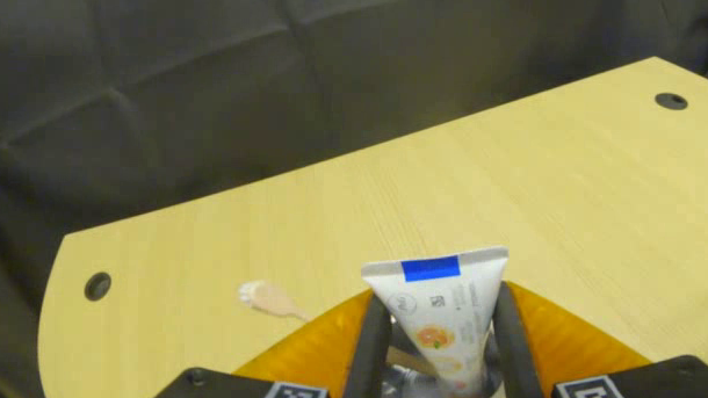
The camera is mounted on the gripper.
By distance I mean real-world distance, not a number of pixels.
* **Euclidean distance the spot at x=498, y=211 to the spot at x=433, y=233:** 70 mm
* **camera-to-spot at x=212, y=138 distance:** 571 mm
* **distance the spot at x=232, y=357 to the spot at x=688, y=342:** 370 mm
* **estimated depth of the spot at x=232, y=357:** 297 mm
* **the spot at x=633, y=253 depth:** 258 mm
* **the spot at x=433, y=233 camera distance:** 354 mm
